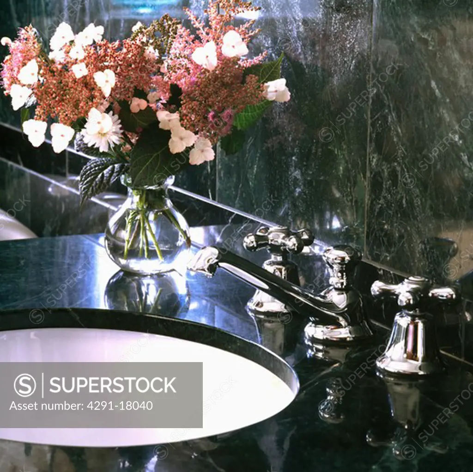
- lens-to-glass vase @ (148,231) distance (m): 1.49
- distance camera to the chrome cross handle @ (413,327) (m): 1.20
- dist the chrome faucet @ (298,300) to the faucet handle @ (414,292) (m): 0.13
